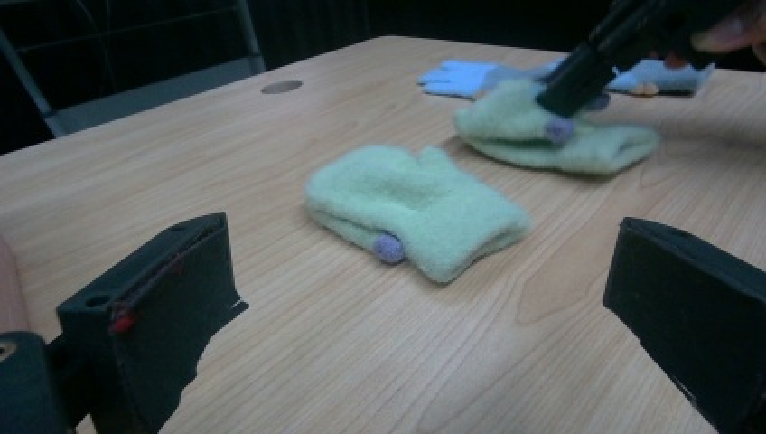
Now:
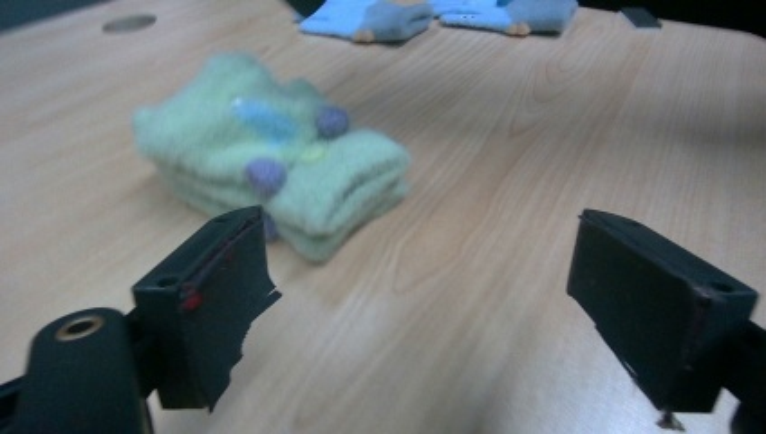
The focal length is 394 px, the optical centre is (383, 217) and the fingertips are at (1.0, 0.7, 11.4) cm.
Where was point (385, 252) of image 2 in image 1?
[508, 285]
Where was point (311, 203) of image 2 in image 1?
[438, 244]
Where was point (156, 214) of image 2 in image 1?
[296, 232]
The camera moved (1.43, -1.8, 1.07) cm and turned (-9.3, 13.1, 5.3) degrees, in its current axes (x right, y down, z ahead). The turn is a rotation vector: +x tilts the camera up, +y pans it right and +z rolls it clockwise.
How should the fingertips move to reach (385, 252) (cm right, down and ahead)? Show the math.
Same point in image 1: (508, 285)
Lens distortion: small
Without the rotation = (508, 285) rotated by (9.3, -13.1, -5.3) degrees = (416, 212)
Shift in y = 212 - 252 = -40 px
Pixels from centre = 212 - 217 = -5 px
Depth = (focal length * move down - pixels from centre * move ahead) / shift = (394 * (-1.8) - (-5) * 1.07) / (-40) = (-709.2 - (-5.35)) / (-40) = -703.85 / (-40) = 17.6 cm
Right of the camera = (x - centre x) * depth / focal length = (385 - 383) * 17.6 / 394 = 0.1 cm
Down from the camera = (y - centre y) * depth / focal length = (252 - 217) * 17.6 / 394 = 1.6 cm
From the fingertips = (right, down, depth) - fingertips = (0.1, 1.6, 17.6) - (1.0, 0.7, 11.4) = (-0.9, 0.9, 6.2) cm
Between the fingers? no
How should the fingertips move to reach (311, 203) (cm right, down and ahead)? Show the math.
Same point in image 1: (438, 244)
Lens distortion: small
Without the rotation = (438, 244) rotated by (9.3, -13.1, -5.3) degrees = (347, 179)
Shift in x = 347 - 311 = 36 px
Pixels from centre = 347 - 383 = -36 px
Depth = (focal length * move right - pixels from centre * move ahead) / shift = (394 * 1.43 - (-36) * 1.07) / 36 = (563.42 - (-38.52)) / 36 = 601.94 / 36 = 16.7 cm
Right of the camera = (x - centre x) * depth / focal length = (311 - 383) * 16.7 / 394 = -3.1 cm
Down from the camera = (y - centre y) * depth / focal length = (203 - 217) * 16.7 / 394 = -0.6 cm
From the fingertips = (right, down, depth) - fingertips = (-3.1, -0.6, 16.7) - (1.0, 0.7, 11.4) = (-4.1, -1.3, 5.3) cm
Between the fingers? no
